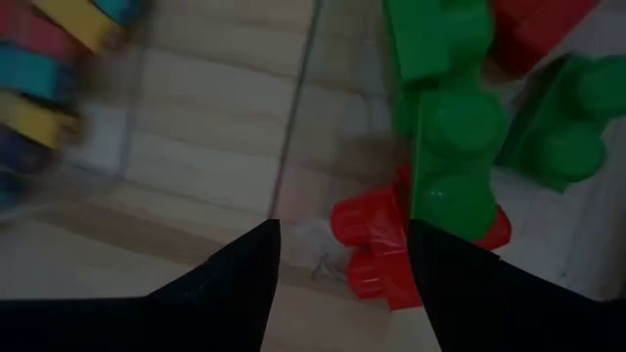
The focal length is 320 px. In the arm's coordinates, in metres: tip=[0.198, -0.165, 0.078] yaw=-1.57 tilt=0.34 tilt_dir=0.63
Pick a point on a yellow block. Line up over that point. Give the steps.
Yellow block: pixel (94, 25)
Where the gripper would land: (359, 202)
Error right in the picture ≈ -0.170 m
Error up in the picture ≈ 0.106 m
Picture right, in the arm's axes = (cos(yaw), sin(yaw)) = (cos(-1.57), sin(-1.57)) = (0.001, -1.000)
Picture up, in the arm's axes = (-sin(yaw), cos(yaw)) = (1.000, 0.001)
Move = error right * picture right + error up * picture up = -0.170 * (0.001, -1.000) + 0.106 * (1.000, 0.001) = (0.106, 0.170) m
Goal = tip + move = (0.198, -0.165) + (0.106, 0.170) = (0.304, 0.005) m
Distance to move = sqrt(0.106^2 + 0.170^2) = 0.200 m
Lined up already (within 0.02 m)? 0.200 >= 0.02, so no
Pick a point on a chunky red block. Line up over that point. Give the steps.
Chunky red block: pixel (26, 29)
Where the gripper would land: (359, 202)
Error right in the picture ≈ -0.220 m
Error up in the picture ≈ 0.105 m
Picture right, in the arm's axes = (cos(yaw), sin(yaw)) = (cos(-1.57), sin(-1.57)) = (0.001, -1.000)
Picture up, in the arm's axes = (-sin(yaw), cos(yaw)) = (1.000, 0.001)
Move = error right * picture right + error up * picture up = -0.220 * (0.001, -1.000) + 0.105 * (1.000, 0.001) = (0.105, 0.220) m
Goal = tip + move = (0.198, -0.165) + (0.105, 0.220) = (0.303, 0.055) m
Distance to move = sqrt(0.105^2 + 0.220^2) = 0.244 m
Lined up already (within 0.02 m)? 0.244 >= 0.02, so no
